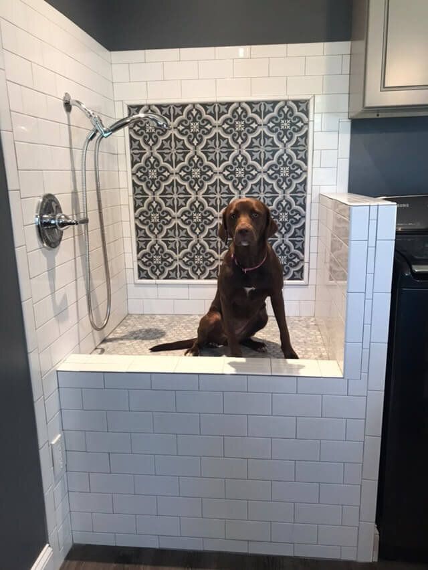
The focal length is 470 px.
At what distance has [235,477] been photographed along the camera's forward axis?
64.1 inches

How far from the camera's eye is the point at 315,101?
221cm

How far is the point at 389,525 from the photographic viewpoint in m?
1.63

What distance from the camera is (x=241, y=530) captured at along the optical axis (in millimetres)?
1672

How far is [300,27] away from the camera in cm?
214

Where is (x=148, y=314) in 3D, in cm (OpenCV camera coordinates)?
(-36, 16, 253)

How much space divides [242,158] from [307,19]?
0.68 metres

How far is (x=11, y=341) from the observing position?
133 centimetres

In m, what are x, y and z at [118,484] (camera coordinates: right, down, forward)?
(-0.35, 0.72, 1.68)

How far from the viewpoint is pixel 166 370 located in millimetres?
1576

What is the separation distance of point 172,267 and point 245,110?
859 millimetres

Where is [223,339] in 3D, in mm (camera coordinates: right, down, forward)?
(38, 230, 1976)

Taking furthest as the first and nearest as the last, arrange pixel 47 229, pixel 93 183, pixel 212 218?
pixel 212 218 > pixel 93 183 > pixel 47 229

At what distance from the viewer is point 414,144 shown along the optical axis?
7.29 ft

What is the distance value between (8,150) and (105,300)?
968mm

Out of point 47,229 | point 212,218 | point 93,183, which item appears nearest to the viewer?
point 47,229

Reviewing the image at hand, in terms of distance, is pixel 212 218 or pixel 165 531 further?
pixel 212 218

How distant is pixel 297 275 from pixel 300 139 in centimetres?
67

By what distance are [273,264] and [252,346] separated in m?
0.41

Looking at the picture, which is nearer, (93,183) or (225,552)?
(225,552)

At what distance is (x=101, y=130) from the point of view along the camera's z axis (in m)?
1.80

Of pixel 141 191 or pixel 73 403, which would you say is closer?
pixel 73 403

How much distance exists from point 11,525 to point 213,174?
1.68 meters
